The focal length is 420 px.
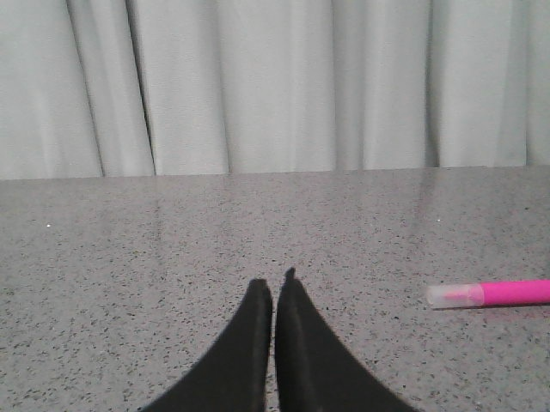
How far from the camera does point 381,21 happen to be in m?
0.558

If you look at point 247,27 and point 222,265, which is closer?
point 222,265

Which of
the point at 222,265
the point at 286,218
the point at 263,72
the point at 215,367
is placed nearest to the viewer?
the point at 215,367

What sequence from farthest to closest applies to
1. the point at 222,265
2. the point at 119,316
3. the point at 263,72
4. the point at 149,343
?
the point at 263,72, the point at 222,265, the point at 119,316, the point at 149,343

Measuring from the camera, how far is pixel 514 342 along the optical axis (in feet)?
0.858

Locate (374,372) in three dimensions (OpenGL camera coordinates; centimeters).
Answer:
(5.5, -10.3, -24.0)

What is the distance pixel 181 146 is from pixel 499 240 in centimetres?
41.7

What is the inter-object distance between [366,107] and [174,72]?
274mm

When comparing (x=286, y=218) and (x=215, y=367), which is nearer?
(x=215, y=367)

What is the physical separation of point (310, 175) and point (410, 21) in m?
0.244

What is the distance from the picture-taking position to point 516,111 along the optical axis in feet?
2.005

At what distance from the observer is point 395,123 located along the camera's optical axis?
2.029ft

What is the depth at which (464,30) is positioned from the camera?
1.903 ft

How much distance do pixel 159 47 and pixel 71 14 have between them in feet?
0.405

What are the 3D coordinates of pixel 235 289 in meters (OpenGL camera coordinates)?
(-0.030, -0.077, -0.322)

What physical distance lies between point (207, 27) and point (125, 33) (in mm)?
108

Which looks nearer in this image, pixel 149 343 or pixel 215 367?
pixel 215 367

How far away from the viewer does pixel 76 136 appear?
598 mm

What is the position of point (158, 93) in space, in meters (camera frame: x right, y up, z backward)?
(-0.160, 0.131, -0.581)

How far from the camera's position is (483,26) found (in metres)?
0.571

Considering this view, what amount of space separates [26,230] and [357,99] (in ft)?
1.478

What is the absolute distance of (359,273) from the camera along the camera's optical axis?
343 mm

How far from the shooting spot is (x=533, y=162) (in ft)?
2.216
